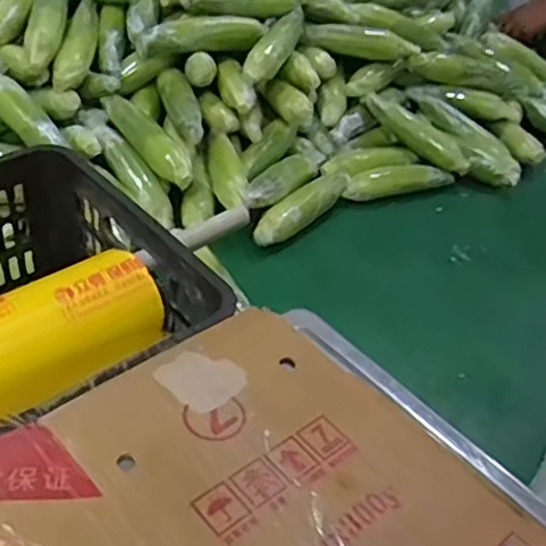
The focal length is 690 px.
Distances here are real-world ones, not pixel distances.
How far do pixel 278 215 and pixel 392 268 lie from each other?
0.645 ft

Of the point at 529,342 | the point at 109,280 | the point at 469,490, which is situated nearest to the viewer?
the point at 469,490

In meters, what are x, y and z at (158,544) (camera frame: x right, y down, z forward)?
(-0.066, 0.156, 0.401)

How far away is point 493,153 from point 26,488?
40.28 inches

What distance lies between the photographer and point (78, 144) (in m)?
1.024

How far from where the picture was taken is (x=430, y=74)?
1284 millimetres

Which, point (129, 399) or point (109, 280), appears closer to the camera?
point (129, 399)

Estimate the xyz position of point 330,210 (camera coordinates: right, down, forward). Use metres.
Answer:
(0.094, -0.102, 1.137)

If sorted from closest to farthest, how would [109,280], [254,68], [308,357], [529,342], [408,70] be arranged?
[308,357]
[109,280]
[529,342]
[254,68]
[408,70]

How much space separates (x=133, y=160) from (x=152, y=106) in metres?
0.138

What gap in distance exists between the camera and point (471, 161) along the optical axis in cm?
119.2

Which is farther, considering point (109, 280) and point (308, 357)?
point (109, 280)

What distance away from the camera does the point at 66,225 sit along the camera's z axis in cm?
77.2

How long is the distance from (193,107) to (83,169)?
0.423 meters

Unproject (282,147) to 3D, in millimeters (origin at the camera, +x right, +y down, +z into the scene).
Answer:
(15, -216, 1187)

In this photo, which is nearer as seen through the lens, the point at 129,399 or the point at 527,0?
the point at 129,399

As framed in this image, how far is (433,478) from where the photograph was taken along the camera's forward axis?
0.470 m

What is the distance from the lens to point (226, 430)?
0.470 meters

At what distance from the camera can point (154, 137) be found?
3.496 feet

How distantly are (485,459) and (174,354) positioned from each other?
0.233 m

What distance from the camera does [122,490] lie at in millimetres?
426

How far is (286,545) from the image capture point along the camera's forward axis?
411 mm

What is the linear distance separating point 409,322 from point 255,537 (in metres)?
0.660
